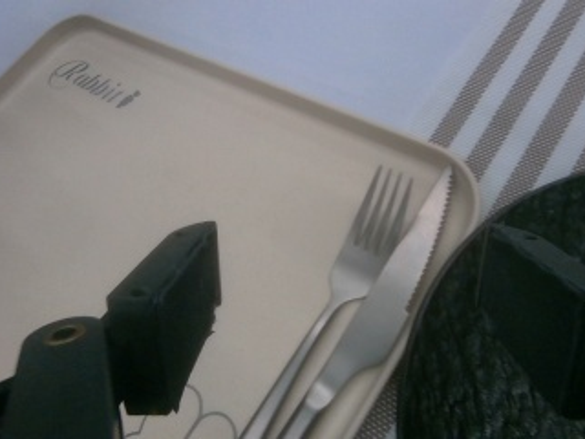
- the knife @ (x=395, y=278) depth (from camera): 17.8 cm
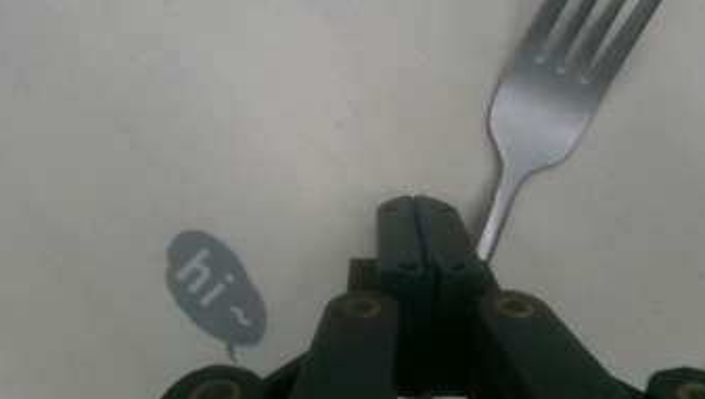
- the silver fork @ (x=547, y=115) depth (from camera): 11.0 cm
